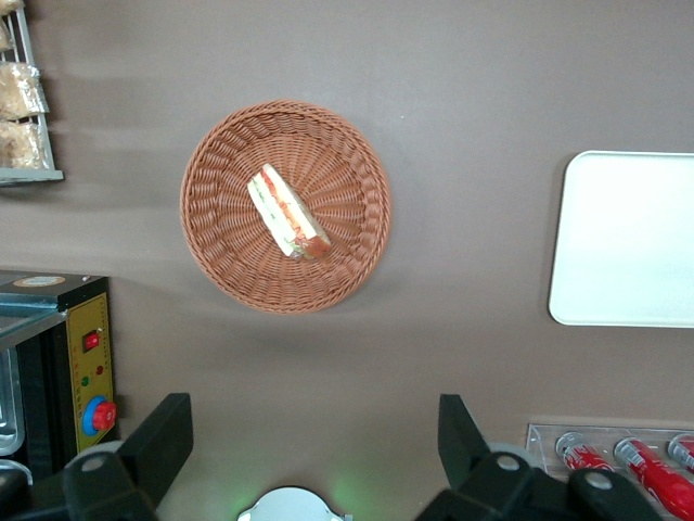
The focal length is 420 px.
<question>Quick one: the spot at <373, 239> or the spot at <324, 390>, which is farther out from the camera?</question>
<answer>The spot at <324, 390></answer>
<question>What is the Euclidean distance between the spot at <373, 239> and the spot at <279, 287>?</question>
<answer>Roughly 0.161 metres</answer>
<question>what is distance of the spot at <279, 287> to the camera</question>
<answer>Roughly 0.635 metres</answer>
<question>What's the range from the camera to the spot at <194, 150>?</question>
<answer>Roughly 0.620 metres</answer>
